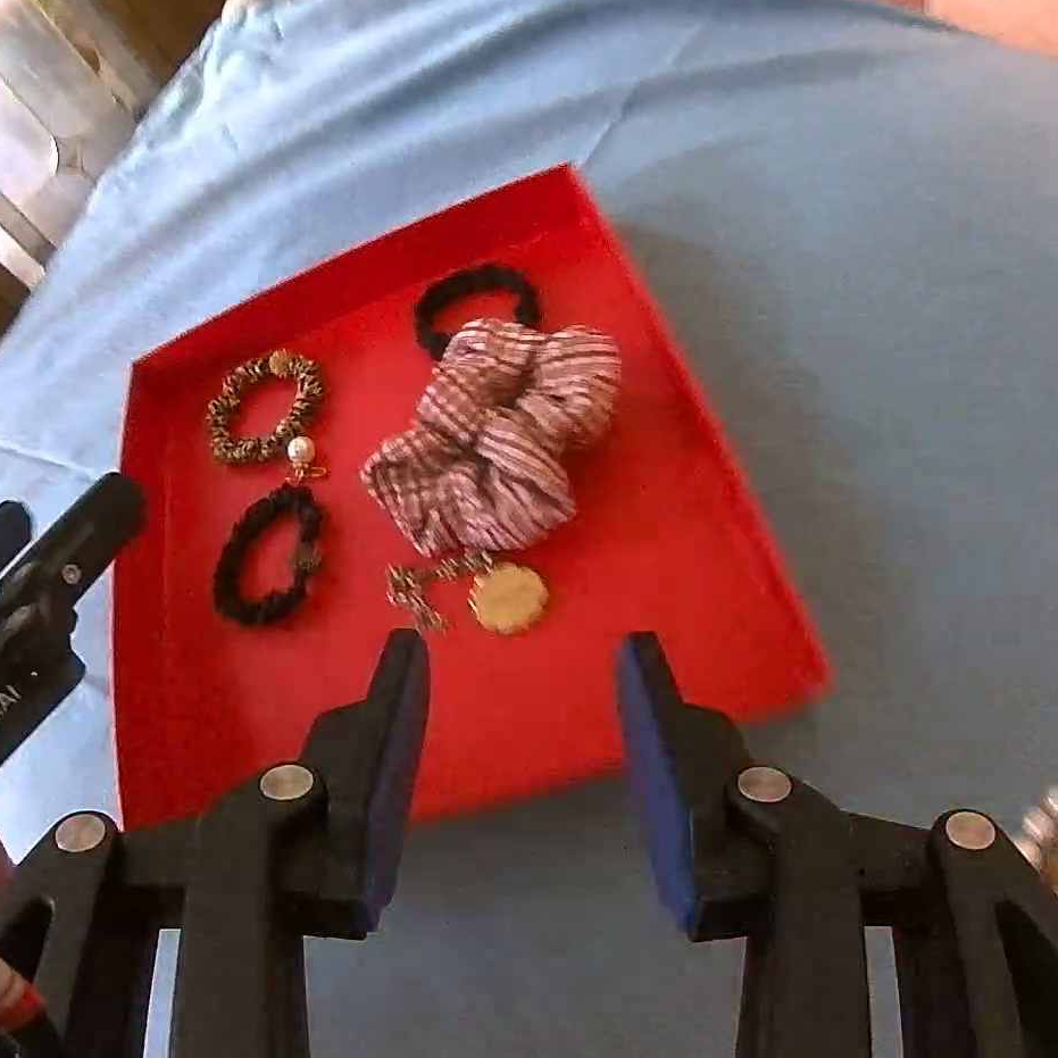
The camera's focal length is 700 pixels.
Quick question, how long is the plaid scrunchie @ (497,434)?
98 millimetres
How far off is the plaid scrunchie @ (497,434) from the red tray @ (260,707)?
136 millimetres
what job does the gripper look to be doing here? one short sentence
It seems to be sorting or picking up hair ties and small accessories in a red tray.
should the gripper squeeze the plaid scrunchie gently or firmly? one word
gently
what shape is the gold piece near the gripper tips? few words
round with a scalloped edge
